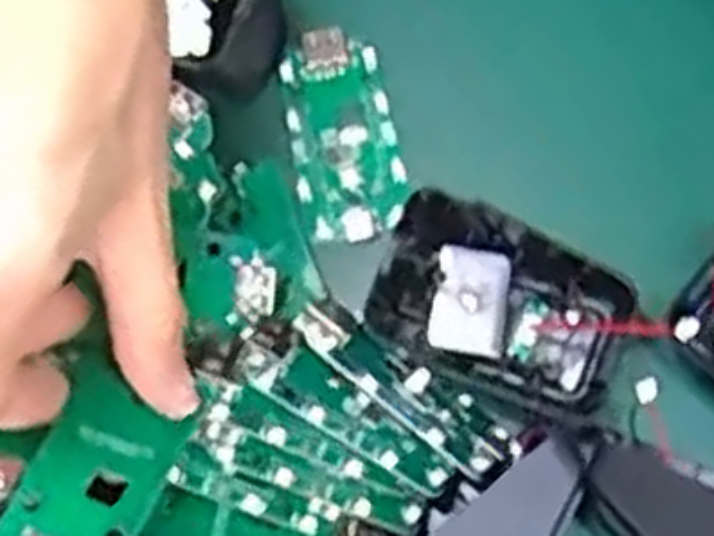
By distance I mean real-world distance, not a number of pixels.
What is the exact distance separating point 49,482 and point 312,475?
0.065 m

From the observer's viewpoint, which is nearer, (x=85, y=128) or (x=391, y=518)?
(x=85, y=128)

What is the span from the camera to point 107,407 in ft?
1.093

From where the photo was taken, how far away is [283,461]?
0.344 m

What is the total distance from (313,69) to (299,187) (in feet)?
0.121

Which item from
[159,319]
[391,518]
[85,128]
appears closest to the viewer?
[85,128]

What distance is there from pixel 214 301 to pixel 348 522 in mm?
69

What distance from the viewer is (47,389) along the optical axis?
33.2cm

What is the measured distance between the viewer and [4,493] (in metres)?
0.318

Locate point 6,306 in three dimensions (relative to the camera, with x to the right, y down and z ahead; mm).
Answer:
(-71, 8, 275)

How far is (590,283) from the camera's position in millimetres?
353

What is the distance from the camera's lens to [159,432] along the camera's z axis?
1.087 feet

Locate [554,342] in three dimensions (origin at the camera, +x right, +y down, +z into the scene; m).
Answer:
(0.055, 0.021, 0.360)

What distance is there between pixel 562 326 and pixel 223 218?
0.328 feet

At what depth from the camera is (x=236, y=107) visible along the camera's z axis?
0.394 m

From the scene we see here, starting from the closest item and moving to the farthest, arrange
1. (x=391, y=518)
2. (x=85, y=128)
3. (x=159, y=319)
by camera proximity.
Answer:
(x=85, y=128) → (x=159, y=319) → (x=391, y=518)

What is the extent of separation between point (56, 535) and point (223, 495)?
4.5cm

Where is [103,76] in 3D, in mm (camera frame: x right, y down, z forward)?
(-52, -40, 276)

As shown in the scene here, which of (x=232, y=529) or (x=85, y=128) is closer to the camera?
(x=85, y=128)

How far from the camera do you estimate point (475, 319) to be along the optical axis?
354mm

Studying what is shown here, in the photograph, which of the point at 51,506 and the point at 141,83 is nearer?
the point at 141,83

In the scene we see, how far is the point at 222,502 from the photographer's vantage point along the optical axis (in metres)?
0.342
